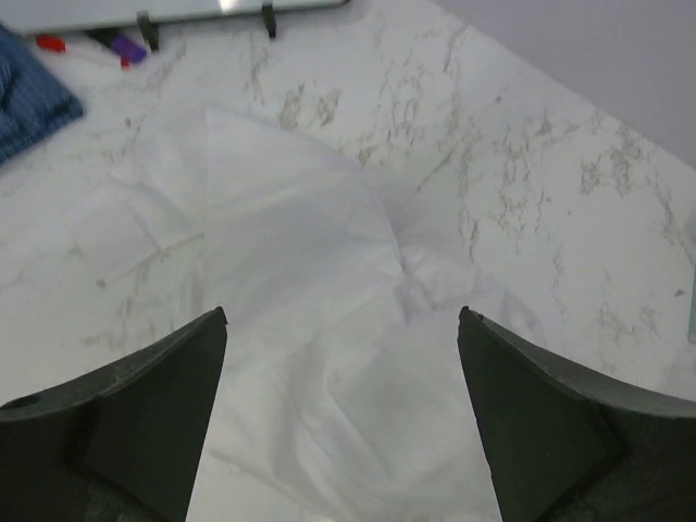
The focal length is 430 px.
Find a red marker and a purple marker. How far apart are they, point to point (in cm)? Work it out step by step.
Red marker: at (44, 44), depth ≈ 48.9 cm
Purple marker: at (125, 49), depth ≈ 49.1 cm
Difference in the image plane ≈ 9.4 cm
Depth difference = 49.1 - 48.9 = 0.2 cm
Total distance = sqrt(difference in the image plane^2 + depth difference^2) = sqrt(9.4^2 + 0.2^2) = 9.4 cm
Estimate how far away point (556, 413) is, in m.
0.081
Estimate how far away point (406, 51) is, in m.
0.552
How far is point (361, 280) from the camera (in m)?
0.348
